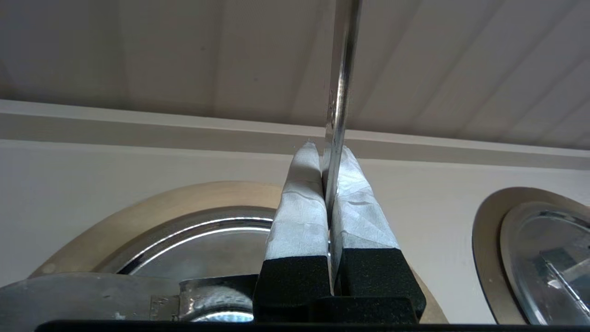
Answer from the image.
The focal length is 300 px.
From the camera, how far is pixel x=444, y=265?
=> 30.0 centimetres
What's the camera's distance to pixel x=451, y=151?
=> 39.9 centimetres
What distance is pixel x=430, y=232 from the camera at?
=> 32.5 centimetres
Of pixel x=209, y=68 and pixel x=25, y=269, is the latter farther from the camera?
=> nope
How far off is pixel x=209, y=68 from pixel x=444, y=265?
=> 30.0 centimetres
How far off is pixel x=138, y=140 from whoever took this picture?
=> 28.8 centimetres
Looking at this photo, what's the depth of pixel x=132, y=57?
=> 26.0 centimetres
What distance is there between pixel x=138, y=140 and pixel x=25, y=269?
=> 13.2 centimetres
